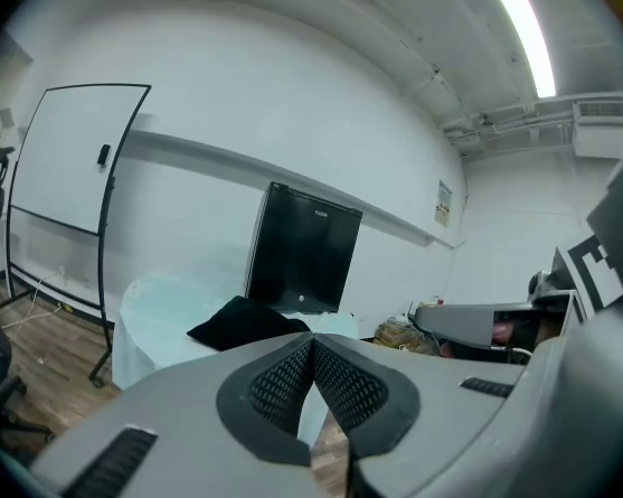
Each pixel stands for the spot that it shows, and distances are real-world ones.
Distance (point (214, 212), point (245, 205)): 21.7 cm
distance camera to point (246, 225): 112.5 cm
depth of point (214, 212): 103.0 cm
